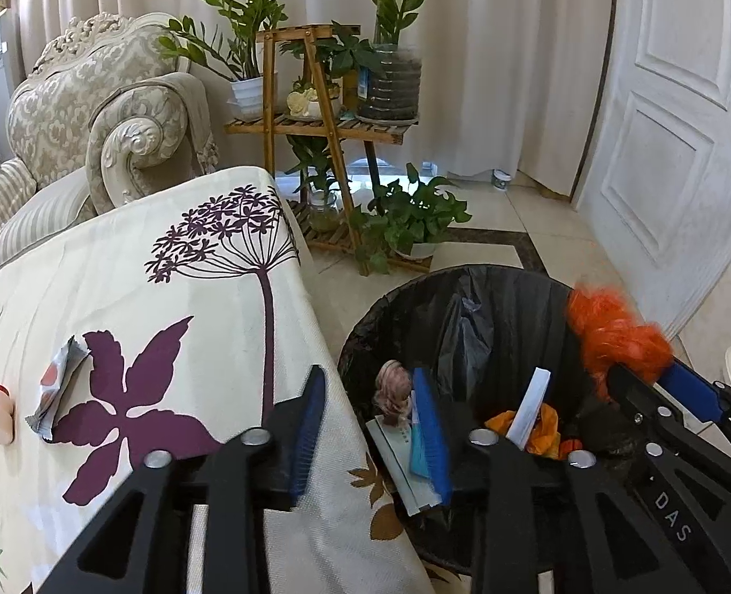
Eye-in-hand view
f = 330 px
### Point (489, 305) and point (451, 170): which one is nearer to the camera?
Point (489, 305)

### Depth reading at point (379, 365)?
~27.6 centimetres

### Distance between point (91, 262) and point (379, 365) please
~27.8 centimetres

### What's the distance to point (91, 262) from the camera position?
~21.7 centimetres

